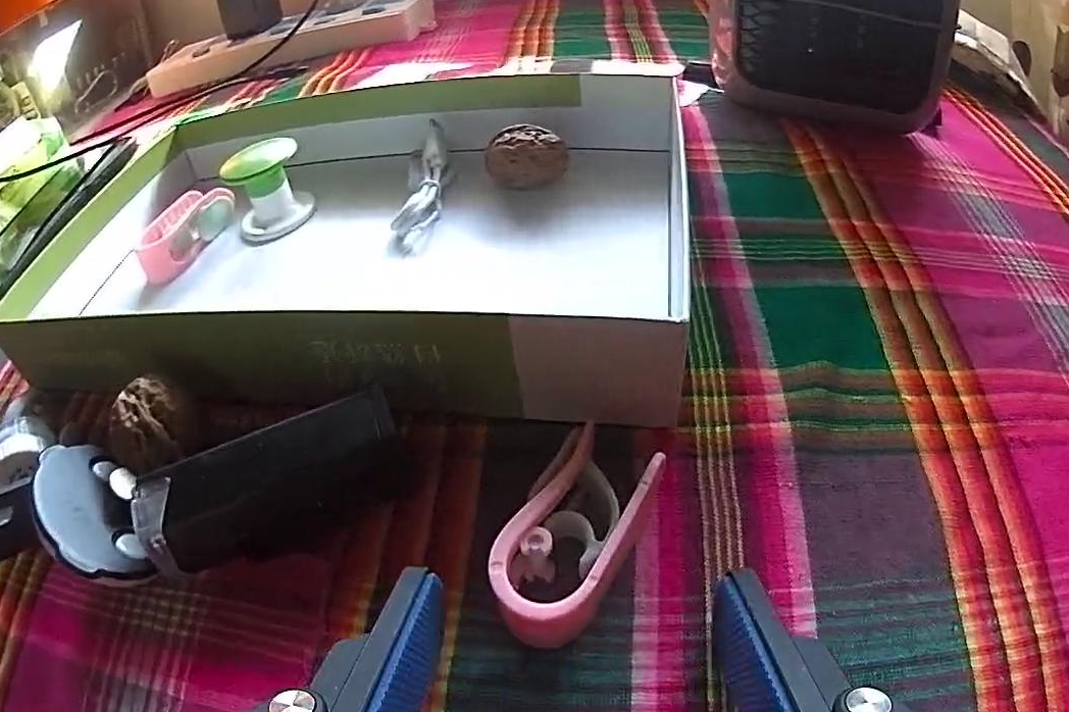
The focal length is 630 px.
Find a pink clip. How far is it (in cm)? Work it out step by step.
Position in the image: (523, 552)
Edges: (523, 507), (621, 564)
Apparent span = sqrt((621 - 523)^2 + (564 - 507)^2) = 113 px
Real span ≈ 2.4 cm
Distance = focal length * real span / apparent span = 630 * 2.4 / 113 = 13.4 cm
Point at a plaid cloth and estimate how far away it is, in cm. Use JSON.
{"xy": [987, 451], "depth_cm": 14.4}
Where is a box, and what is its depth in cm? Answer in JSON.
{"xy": [455, 336], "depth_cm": 13.4}
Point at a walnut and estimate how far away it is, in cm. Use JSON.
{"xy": [523, 156], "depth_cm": 20.6}
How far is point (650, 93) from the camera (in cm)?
21.9
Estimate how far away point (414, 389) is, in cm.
15.0
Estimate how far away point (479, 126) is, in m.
0.24
